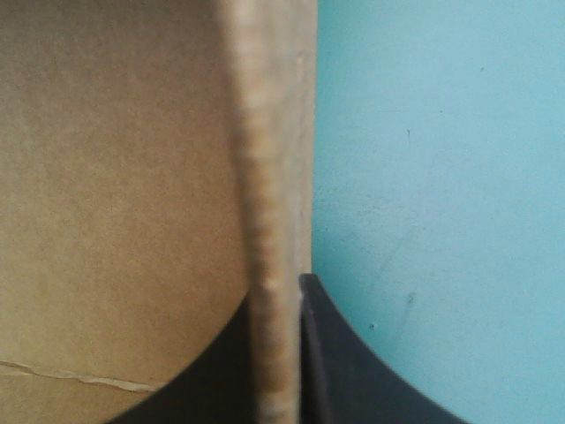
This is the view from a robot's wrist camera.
range delta pixel (513, 150) minus pixel (424, 409): 30.9 cm.
pixel (470, 321) or pixel (523, 24) farther away: Pixel (523, 24).
estimated depth of pixel (416, 305): 35.1 cm.
range to pixel (445, 291): 35.0 cm.
camera depth of pixel (509, 316): 33.8 cm.
pixel (523, 24)–pixel (470, 321) distance: 27.1 cm.
